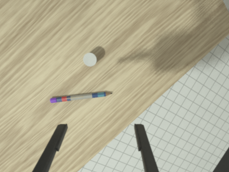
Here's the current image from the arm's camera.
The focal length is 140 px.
**Question:** What's the z-distance of the cap at (89, 59) from the camera, in m?
**Answer:** ~0.218 meters

**Question:** closest to cam between the surface at (213, 18) and the surface at (60, 9)?
**Answer:** the surface at (60, 9)

**Question:** Camera-to-pencil at (79, 97) range, in m?
**Answer:** ~0.246 meters

**Question:** How far away does the surface at (117, 68) sit from the point where this was shot, in m?
**Answer:** ~0.259 meters

**Question:** Which one is more distant from the lens: the surface at (23, 17) or the surface at (168, 152)?
**Answer:** the surface at (168, 152)

**Question:** Depth estimate for the surface at (182, 77), please. [m]
**Answer:** ~0.287 meters

